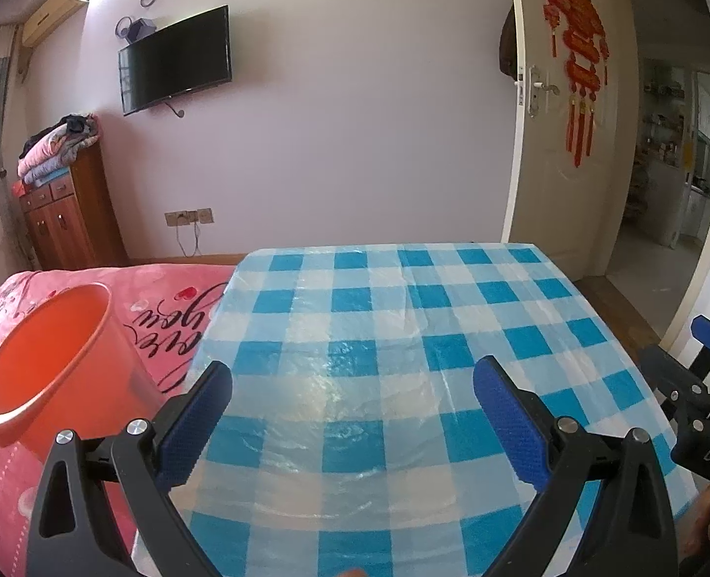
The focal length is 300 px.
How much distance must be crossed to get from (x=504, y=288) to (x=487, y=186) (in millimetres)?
1222

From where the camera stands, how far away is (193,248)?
5.556 feet

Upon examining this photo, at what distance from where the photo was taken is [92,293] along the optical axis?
25.1 centimetres

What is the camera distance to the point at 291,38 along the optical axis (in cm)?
102.9

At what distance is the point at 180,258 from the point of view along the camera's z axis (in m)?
1.74

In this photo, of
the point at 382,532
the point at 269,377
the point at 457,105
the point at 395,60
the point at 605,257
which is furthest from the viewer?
the point at 605,257

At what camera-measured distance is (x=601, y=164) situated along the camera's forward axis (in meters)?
1.05

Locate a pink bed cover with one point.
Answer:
[13,448]

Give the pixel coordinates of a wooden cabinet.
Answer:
(67,222)

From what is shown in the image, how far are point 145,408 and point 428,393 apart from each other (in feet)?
0.96

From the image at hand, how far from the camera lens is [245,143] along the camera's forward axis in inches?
52.83

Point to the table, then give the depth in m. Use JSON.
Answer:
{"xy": [381, 301], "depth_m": 0.430}

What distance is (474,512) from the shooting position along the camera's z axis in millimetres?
186

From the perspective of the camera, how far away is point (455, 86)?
1.14 m

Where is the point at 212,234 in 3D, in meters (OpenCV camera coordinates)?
(-0.854, -0.315, 1.641)

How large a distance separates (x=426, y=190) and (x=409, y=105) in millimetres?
448

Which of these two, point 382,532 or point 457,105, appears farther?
point 457,105

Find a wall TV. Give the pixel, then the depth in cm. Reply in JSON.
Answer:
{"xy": [175, 65], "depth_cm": 99.5}

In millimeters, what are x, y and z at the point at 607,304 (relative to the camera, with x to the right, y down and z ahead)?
(1475, 112, 1299)

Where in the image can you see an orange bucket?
[52, 350]

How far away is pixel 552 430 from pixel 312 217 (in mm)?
1590

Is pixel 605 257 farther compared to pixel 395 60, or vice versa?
pixel 605 257
